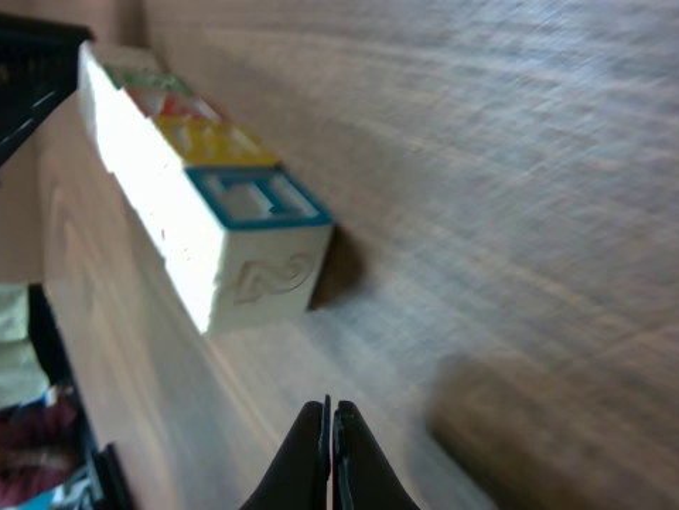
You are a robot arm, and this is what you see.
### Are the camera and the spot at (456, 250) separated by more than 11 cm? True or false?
false

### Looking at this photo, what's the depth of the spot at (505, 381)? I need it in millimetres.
Somewhere near 82 mm.

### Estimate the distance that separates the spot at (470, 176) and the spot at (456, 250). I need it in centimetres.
~1.4 cm

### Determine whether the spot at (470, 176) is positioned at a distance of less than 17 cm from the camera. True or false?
true

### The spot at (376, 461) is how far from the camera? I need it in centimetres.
Looks like 6.7 cm.

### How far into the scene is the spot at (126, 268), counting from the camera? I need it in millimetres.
It's 281 mm away.

